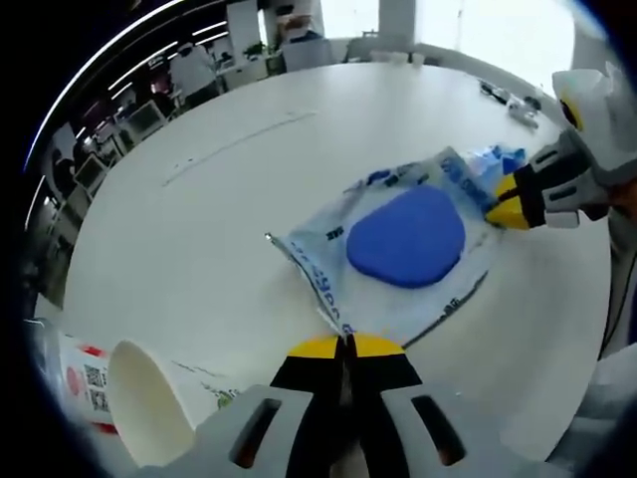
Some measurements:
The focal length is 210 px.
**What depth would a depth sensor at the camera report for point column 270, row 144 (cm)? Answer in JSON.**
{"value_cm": 26.7}

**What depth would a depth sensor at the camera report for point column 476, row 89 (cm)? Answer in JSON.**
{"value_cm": 58.4}

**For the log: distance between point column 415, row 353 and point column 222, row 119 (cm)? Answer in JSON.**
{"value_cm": 54.4}

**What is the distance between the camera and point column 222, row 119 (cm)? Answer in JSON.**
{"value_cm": 37.0}

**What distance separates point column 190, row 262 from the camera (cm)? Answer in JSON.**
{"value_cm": 16.5}

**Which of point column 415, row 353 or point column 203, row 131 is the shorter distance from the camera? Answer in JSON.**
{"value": "point column 415, row 353"}

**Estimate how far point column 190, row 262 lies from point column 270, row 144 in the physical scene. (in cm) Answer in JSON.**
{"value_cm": 19.4}

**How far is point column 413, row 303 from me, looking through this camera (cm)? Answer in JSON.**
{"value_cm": 13.2}

